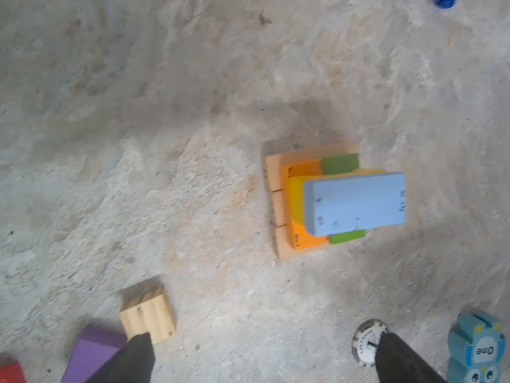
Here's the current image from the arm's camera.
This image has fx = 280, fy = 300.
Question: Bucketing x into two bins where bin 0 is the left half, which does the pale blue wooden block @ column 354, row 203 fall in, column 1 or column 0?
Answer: column 1

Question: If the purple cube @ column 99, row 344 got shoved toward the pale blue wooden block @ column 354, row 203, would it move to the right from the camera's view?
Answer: yes

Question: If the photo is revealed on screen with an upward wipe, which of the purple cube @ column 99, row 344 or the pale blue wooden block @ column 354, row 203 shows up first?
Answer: the purple cube

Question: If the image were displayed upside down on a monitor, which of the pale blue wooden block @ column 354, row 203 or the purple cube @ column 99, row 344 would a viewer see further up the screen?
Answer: the purple cube

